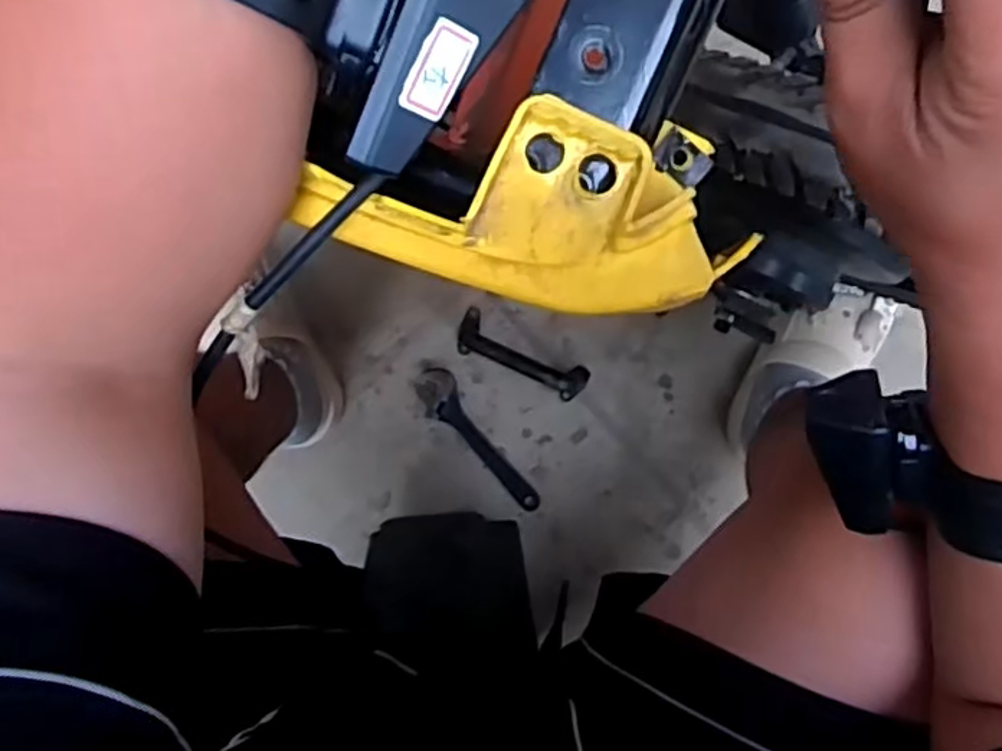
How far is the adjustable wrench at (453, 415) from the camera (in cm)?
92.3
